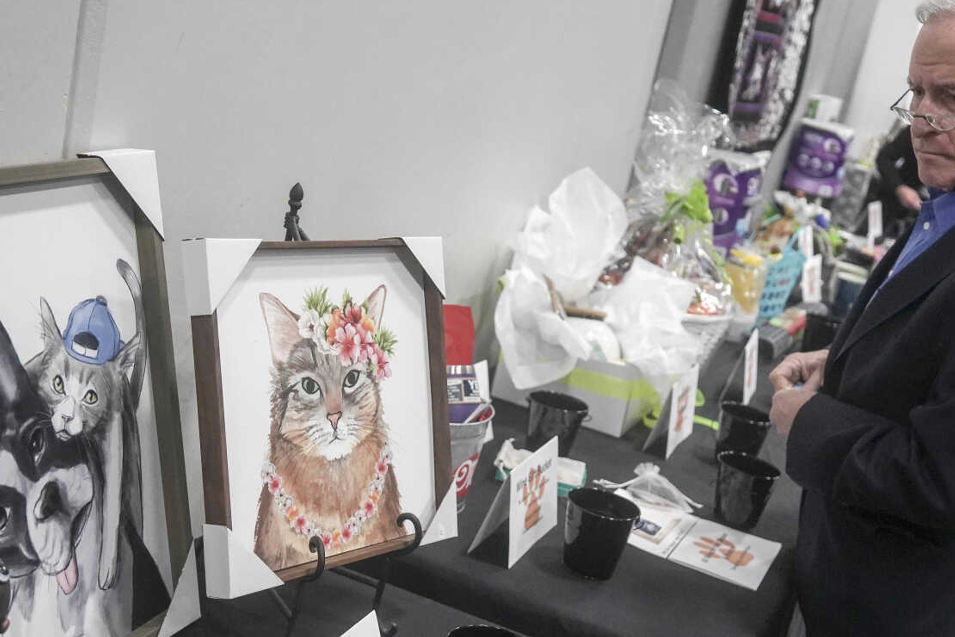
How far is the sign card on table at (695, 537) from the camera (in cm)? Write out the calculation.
Endpoints: (632, 499), (781, 548)
Real size: about 22.6 cm
Size in the image = sqrt((781 - 632)^2 + (548 - 499)^2) = 157 px
Focal length: about 1060 px
Depth = focal length * real size / size in the image = 1060 * 22.6 / 157 = 152.6 cm
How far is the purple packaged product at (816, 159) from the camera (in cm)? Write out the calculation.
Endpoints: (827, 123), (809, 197)
Real size: about 31.0 cm
Size in the image = sqrt((827 - 809)^2 + (197 - 123)^2) = 76 px
Depth = focal length * real size / size in the image = 1060 * 31.0 / 76 = 432.4 cm
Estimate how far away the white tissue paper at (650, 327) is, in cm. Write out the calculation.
Endpoints: (649, 262), (649, 378)
Real size: about 21.9 cm
Size in the image = 378 - 262 = 116 px
Depth = focal length * real size / size in the image = 1060 * 21.9 / 116 = 200.1 cm
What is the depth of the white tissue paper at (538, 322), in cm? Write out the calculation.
Endpoints: (504, 277), (567, 374)
Real size: about 20.3 cm
Size in the image = sqrt((567 - 504)^2 + (374 - 277)^2) = 116 px
Depth = focal length * real size / size in the image = 1060 * 20.3 / 116 = 185.5 cm
